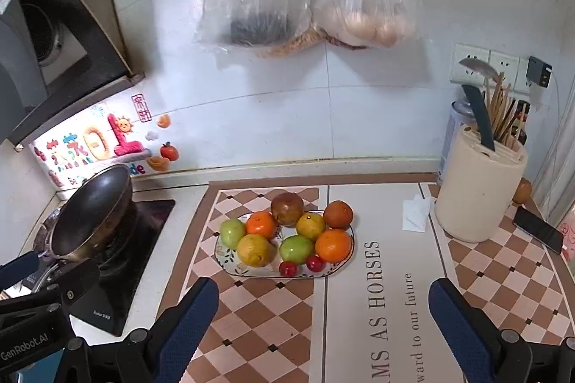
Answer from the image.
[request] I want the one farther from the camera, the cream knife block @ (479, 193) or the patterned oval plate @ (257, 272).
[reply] the patterned oval plate
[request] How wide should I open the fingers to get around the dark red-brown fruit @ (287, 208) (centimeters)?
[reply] 6.5 cm
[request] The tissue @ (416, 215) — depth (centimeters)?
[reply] 53.8 cm
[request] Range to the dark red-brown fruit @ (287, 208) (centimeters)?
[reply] 50.1 cm
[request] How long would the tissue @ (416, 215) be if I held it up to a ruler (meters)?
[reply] 0.086 m
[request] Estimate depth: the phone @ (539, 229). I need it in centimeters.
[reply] 47.9 cm
